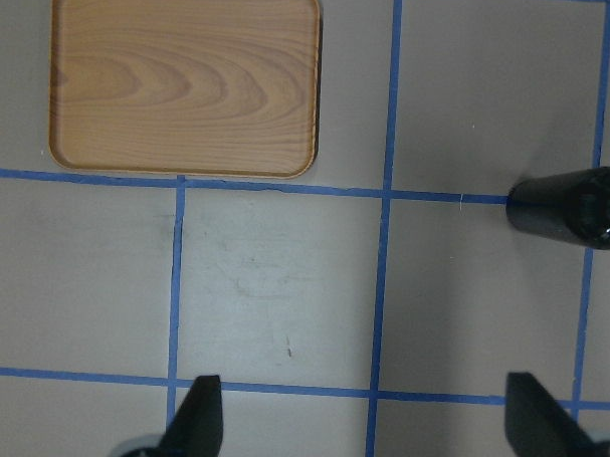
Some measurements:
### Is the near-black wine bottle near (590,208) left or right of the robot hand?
Right.

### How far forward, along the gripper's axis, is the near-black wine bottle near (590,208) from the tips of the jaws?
About 22 cm.

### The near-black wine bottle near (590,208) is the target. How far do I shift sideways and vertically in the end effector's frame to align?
Right 20 cm / up 4 cm.

